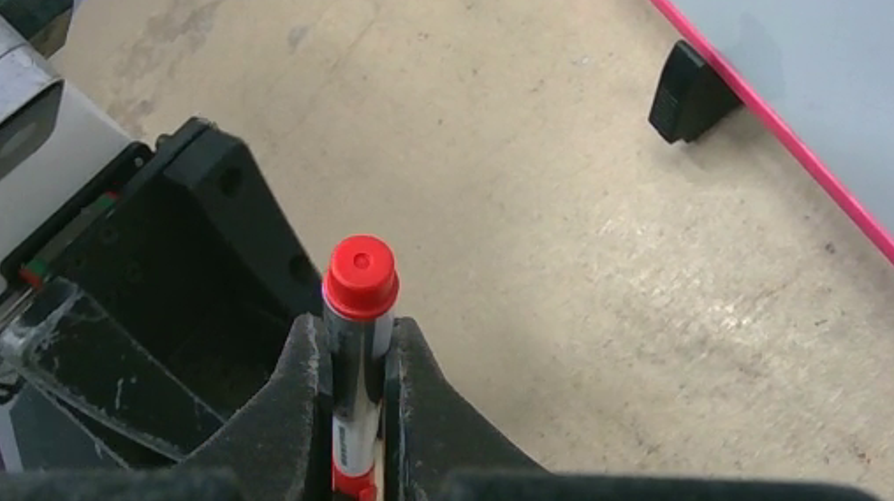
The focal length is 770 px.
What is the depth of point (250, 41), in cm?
46.4
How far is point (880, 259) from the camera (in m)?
0.20
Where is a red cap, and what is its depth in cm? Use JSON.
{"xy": [363, 262], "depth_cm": 10.9}
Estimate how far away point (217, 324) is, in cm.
22.4
